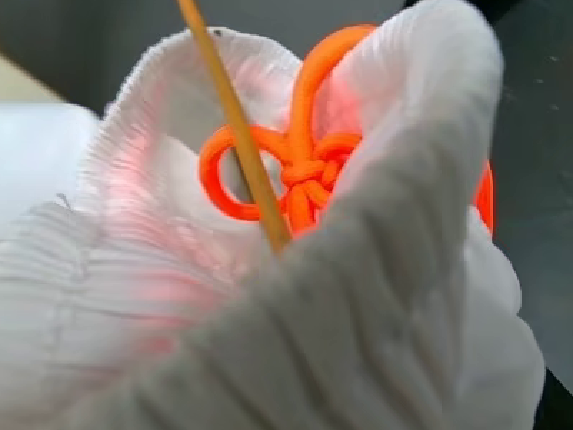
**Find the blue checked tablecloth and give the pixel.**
not in the image

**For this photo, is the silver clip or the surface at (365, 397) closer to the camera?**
can't see any silver clip

